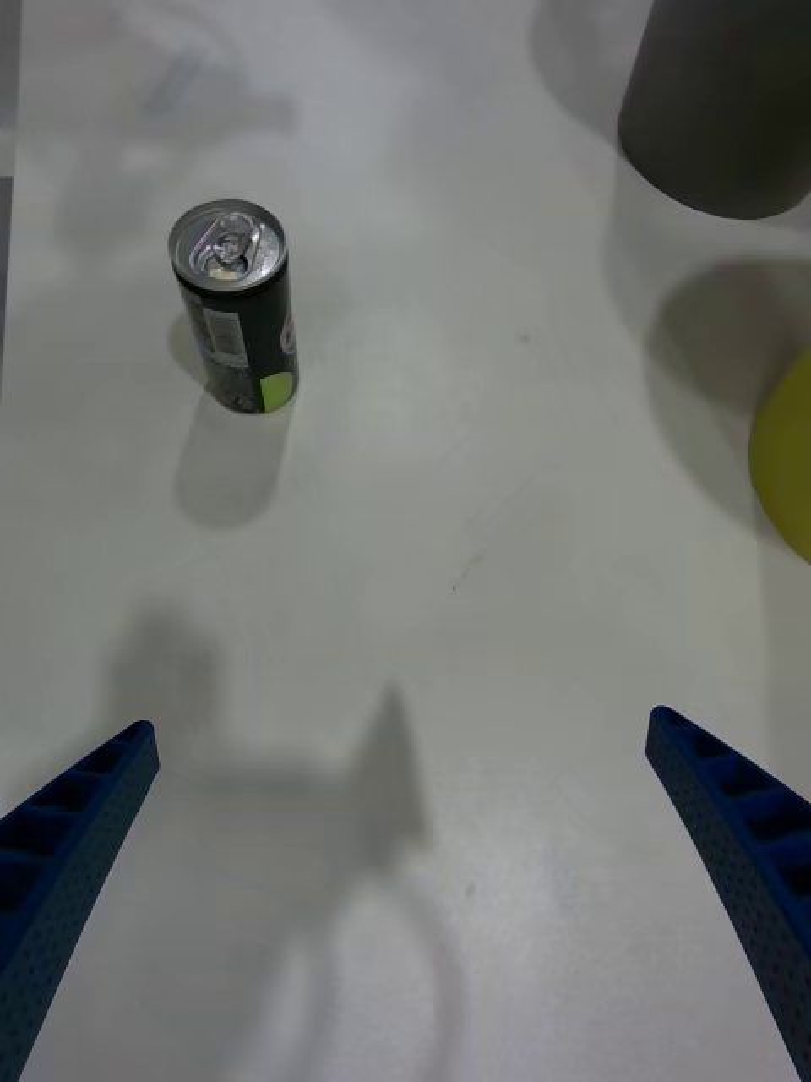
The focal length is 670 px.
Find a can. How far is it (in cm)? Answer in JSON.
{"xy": [232, 276], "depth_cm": 28.5}
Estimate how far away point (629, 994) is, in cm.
29.0
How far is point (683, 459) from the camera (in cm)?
39.5
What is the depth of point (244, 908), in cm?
28.5
